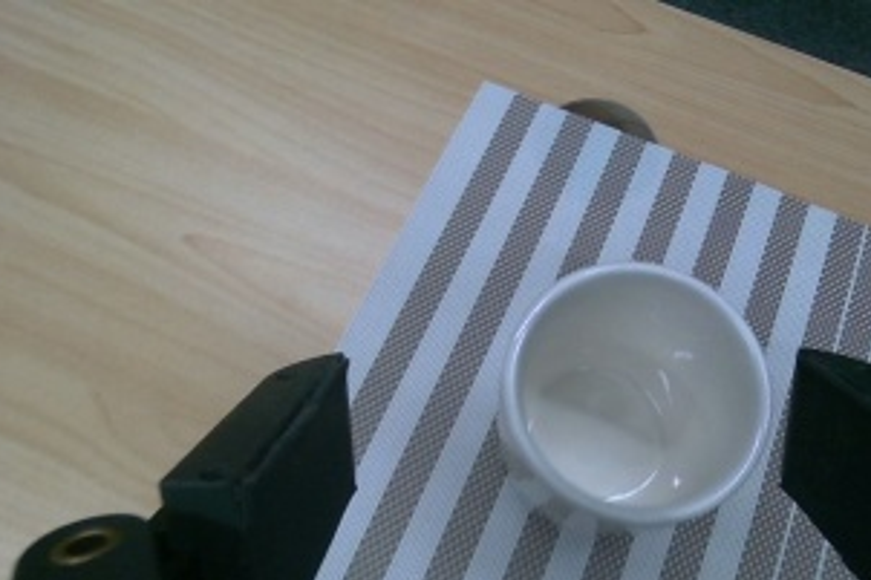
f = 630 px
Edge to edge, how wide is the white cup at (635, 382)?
6.2cm

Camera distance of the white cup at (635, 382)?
20.1cm

